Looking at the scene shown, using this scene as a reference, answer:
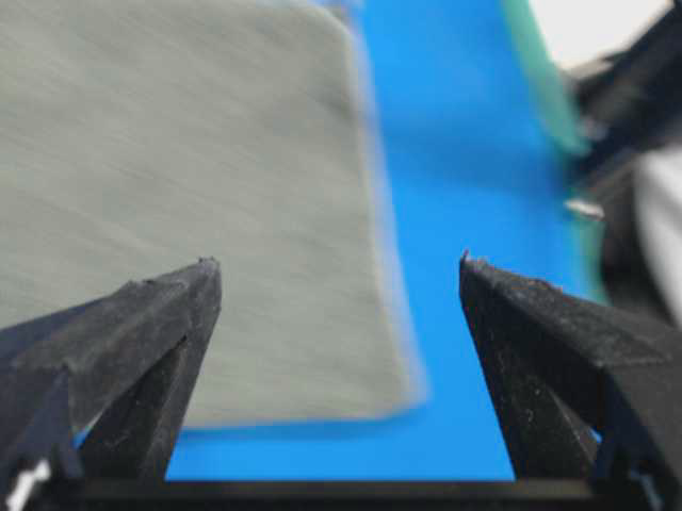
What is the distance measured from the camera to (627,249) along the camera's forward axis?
15.26 inches

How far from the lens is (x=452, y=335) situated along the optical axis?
0.345m

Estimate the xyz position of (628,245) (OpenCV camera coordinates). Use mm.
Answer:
(172, -3, 389)

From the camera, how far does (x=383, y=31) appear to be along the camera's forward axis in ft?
1.341

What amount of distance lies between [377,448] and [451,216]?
132 mm

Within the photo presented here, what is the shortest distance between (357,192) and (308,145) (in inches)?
1.40

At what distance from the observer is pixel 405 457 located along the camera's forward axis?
316 mm

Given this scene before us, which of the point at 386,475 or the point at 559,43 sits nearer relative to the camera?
the point at 386,475

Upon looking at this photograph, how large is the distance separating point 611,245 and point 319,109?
183 millimetres

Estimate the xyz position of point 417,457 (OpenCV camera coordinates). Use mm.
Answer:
(41, 97, 318)

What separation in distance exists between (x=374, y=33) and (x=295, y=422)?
0.235m

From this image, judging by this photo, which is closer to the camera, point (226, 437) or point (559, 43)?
point (226, 437)

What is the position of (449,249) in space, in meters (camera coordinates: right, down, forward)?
(0.065, -0.001, 0.364)

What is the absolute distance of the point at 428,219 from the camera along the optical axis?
368mm

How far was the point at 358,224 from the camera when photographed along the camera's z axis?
35.1 centimetres

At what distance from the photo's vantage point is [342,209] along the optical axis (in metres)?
0.350

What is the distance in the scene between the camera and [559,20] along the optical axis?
1.462 ft

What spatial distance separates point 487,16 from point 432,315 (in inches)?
8.19

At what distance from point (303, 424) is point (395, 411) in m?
0.046

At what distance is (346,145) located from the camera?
0.364 meters
